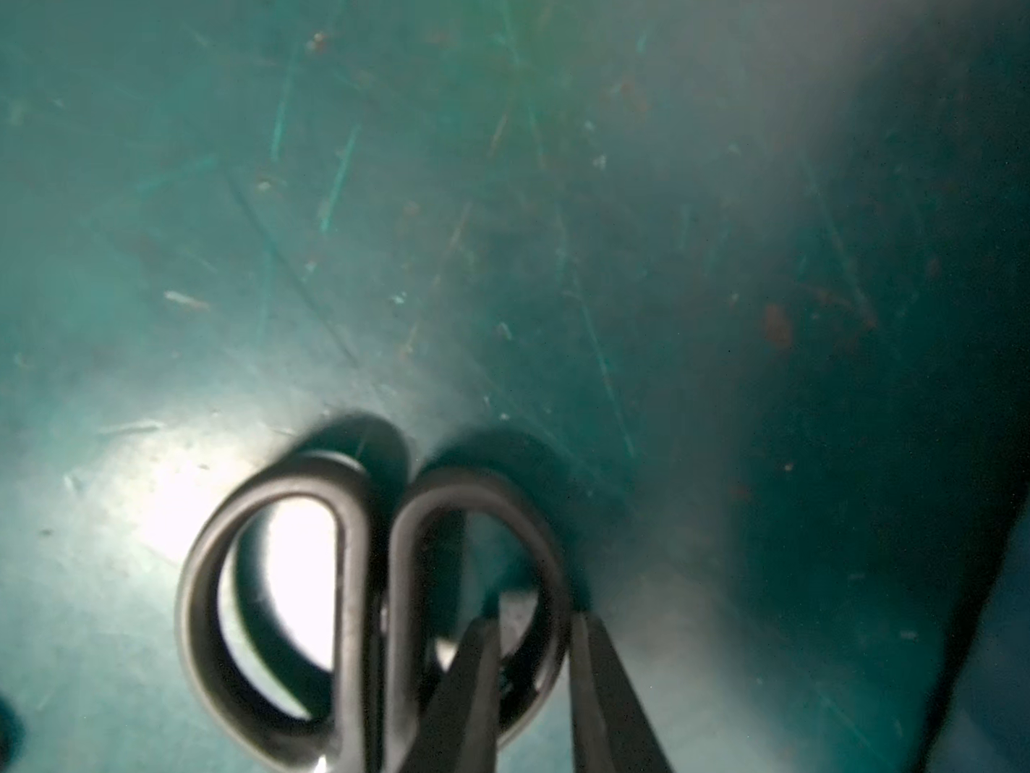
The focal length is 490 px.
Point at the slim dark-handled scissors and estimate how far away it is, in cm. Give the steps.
Position in the image: (346, 750)
Edges: (177, 636), (604, 633)
Apparent span = √((604 - 177)² + (636 - 633)²) = 427 px
Actual span ≈ 7.7 cm
Distance from the camera = focal length · actual span / apparent span = 490 · 7.7 / 427 = 8.8 cm
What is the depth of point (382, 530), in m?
0.09
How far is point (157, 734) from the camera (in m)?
0.10
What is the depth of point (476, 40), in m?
0.08
